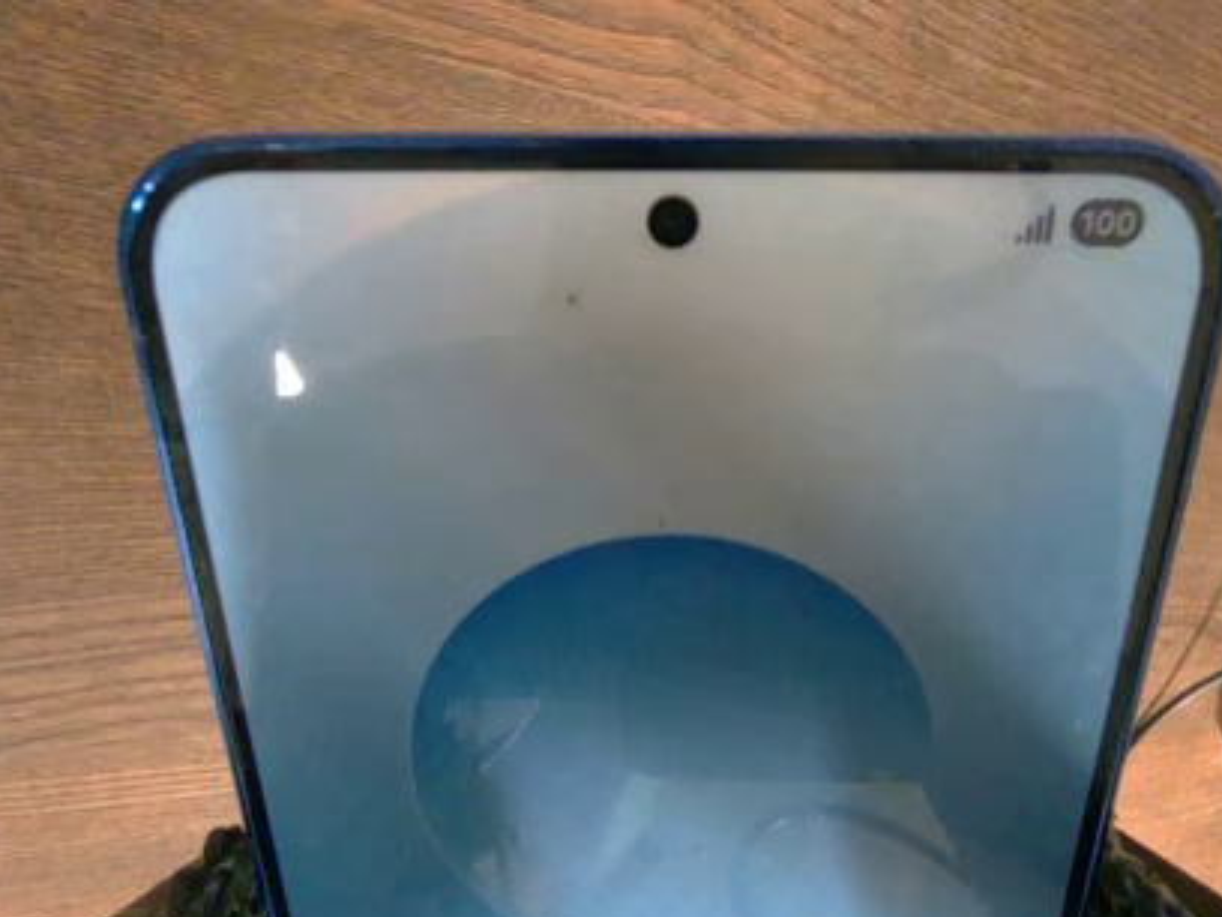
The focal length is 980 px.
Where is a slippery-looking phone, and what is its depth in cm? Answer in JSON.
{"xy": [678, 433], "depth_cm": 6.9}
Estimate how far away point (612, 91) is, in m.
0.23
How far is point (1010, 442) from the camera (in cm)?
6.9
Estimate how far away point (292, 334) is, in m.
0.07
